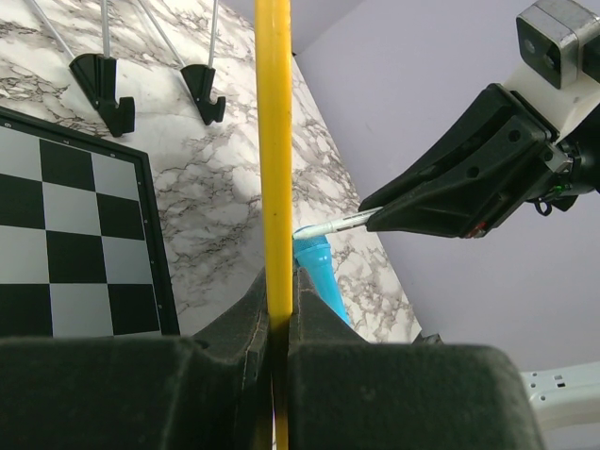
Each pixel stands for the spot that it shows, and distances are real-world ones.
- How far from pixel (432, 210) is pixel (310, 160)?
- about 43 centimetres
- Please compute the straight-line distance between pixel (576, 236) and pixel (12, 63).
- about 83 centimetres
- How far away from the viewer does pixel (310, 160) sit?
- about 68 centimetres
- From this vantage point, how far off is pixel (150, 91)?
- about 41 centimetres
